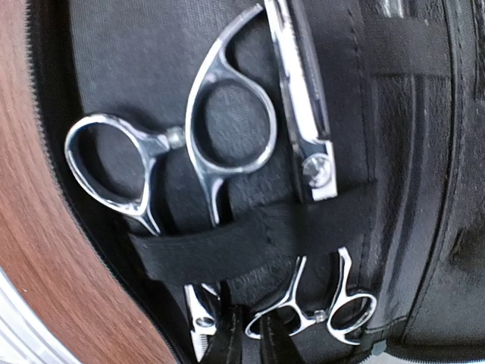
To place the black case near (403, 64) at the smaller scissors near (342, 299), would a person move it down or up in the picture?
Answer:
down
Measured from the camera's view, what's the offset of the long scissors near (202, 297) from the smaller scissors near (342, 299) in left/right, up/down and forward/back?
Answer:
left: 5.0 centimeters, up: 0.7 centimeters, back: 0.9 centimeters
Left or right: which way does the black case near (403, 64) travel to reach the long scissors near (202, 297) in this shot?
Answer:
left
